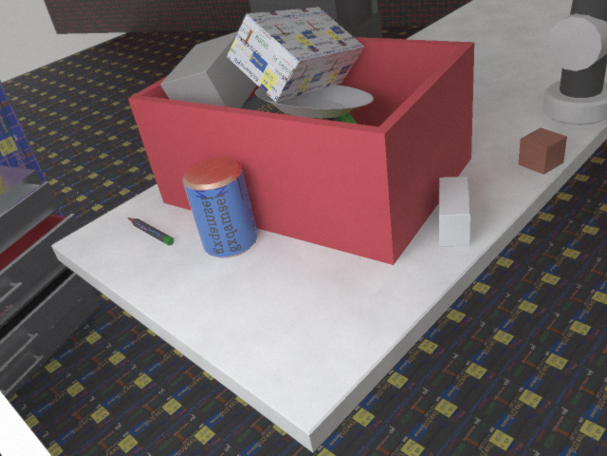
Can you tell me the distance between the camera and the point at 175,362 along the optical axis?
1.808 meters

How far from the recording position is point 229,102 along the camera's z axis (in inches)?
30.07

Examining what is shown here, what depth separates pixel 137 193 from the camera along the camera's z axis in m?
2.736

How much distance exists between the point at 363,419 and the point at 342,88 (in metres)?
1.025

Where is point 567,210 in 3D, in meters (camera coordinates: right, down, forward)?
(0.973, -0.065, 2.153)

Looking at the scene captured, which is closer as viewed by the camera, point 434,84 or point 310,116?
point 434,84

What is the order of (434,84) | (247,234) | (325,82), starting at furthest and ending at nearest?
(325,82) → (247,234) → (434,84)

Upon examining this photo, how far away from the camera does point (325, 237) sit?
0.710 m

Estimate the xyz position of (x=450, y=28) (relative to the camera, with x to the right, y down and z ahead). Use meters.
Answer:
(0.331, -0.447, 1.303)

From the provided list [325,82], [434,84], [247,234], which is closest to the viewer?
[434,84]

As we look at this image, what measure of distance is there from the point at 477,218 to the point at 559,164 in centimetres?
16.5

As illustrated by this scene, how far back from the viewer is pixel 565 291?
1.824 meters

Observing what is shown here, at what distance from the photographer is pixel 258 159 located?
0.695 m

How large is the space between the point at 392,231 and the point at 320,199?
9.3cm

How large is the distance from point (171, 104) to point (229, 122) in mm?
94

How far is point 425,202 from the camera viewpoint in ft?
2.353

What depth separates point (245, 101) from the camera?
792 millimetres

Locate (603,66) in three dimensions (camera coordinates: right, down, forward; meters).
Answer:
(0.432, -0.232, 0.843)

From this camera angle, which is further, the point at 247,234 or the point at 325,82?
the point at 325,82

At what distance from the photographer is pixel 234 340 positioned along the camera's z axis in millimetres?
610

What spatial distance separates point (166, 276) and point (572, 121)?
633 mm

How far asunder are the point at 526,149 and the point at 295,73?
33.3 centimetres
